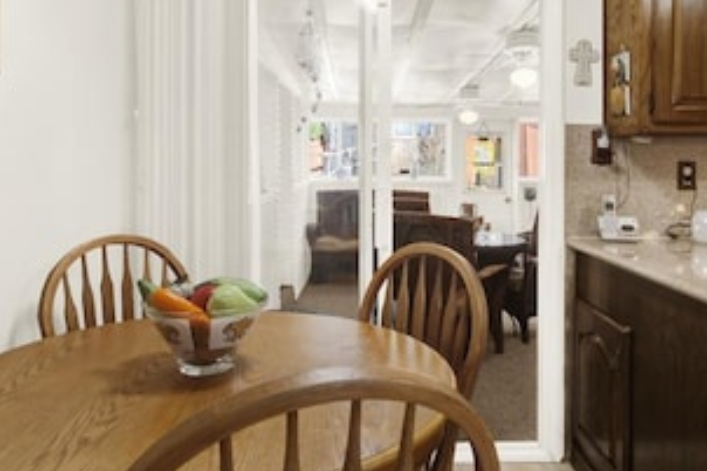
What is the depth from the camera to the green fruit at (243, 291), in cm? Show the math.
Edges: (212, 292), (268, 294)
True size across the line of sight ≈ 12.2 cm
Size in pixels = √((268 - 212)² + (294 - 292)²) = 56 px
Focal length ≈ 630 px
Depth = focal length · true size / size in pixels = 630 · 12.2 / 56 = 137.2 cm
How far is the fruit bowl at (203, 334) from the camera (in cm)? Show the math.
Edges: (141, 296), (268, 296)
True size across the line of sight ≈ 25.9 cm
Size in pixels = 268 - 141 = 127 px
Depth = focal length · true size / size in pixels = 630 · 25.9 / 127 = 128.5 cm
